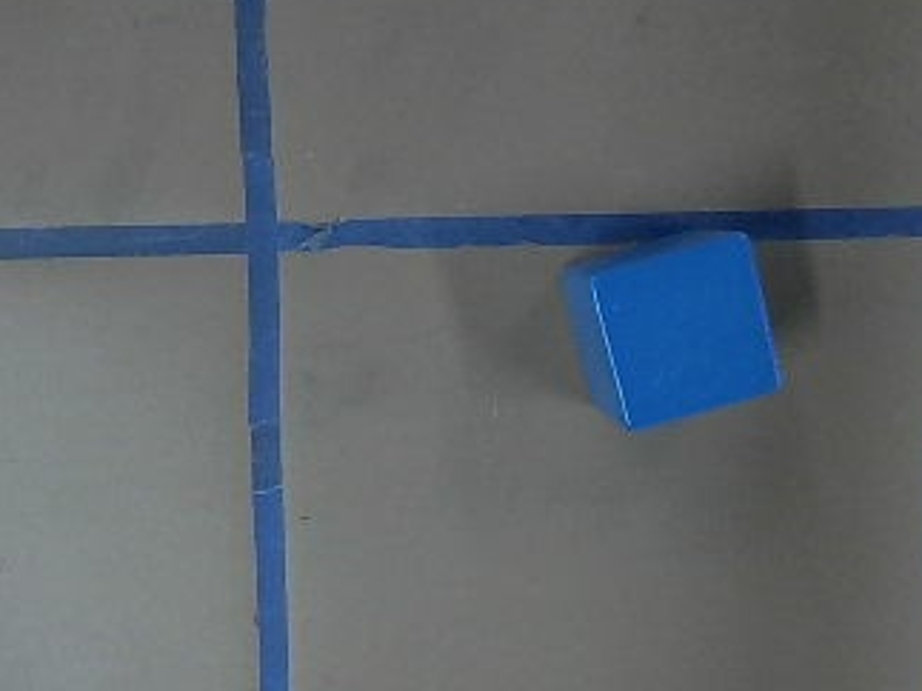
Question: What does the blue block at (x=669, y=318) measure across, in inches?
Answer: 2.3 inches.

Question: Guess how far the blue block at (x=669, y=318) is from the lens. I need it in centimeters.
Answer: 39.3 centimeters.

